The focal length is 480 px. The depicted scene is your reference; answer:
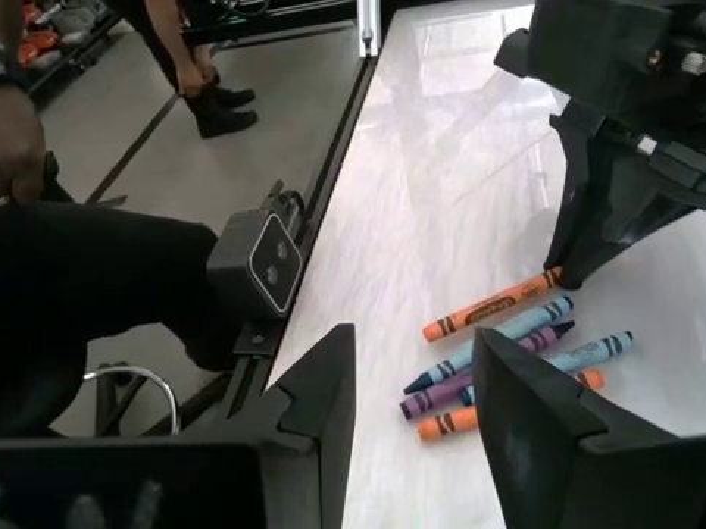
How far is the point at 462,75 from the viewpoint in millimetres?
423

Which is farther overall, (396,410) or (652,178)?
(396,410)

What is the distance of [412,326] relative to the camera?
0.251 m

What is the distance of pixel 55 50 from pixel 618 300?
3433 mm

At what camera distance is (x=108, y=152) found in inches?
83.79

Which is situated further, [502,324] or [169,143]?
[169,143]

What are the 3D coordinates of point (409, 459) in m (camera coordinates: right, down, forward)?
(0.024, 0.084, 0.204)

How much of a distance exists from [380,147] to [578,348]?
22.3 cm

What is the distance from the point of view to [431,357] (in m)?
0.236

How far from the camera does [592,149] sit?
0.225m

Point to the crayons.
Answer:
(534, 343)

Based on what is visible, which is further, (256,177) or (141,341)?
(256,177)

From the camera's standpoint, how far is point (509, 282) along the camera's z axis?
10.05 inches

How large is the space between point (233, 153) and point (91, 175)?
0.650 metres

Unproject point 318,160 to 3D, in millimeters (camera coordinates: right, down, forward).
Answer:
(-28, -83, 384)

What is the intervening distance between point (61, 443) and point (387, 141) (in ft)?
1.189

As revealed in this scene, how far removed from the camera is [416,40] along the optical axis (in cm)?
49.6

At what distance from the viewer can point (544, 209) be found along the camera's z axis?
0.936 ft
